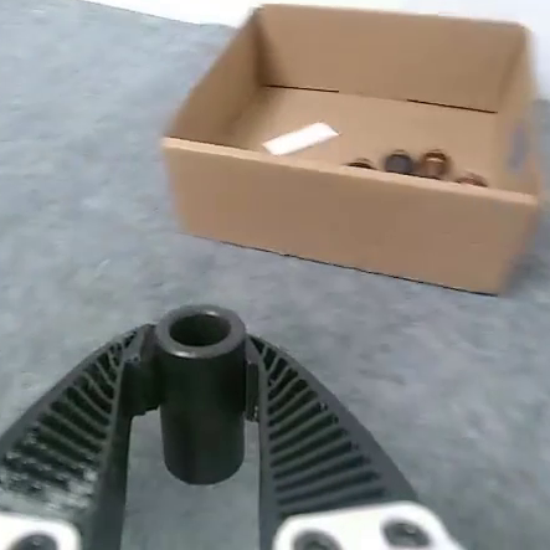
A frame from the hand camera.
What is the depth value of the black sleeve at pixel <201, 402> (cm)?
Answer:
About 12.3 centimetres
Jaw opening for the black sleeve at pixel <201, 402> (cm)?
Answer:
About 2.2 centimetres
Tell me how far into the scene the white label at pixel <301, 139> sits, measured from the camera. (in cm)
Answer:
About 40.7 centimetres
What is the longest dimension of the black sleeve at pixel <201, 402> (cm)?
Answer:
About 4.3 centimetres
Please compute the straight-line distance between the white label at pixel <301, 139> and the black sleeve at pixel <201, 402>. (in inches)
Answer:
About 12.3 inches
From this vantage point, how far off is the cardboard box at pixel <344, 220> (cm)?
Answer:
About 29.6 centimetres
